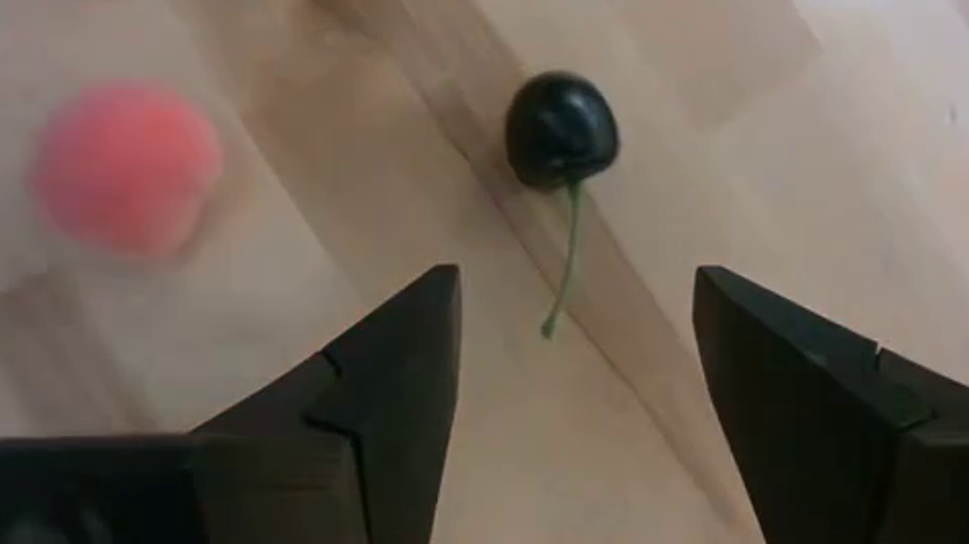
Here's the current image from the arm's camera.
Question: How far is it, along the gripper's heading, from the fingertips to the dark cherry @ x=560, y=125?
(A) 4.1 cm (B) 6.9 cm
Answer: A

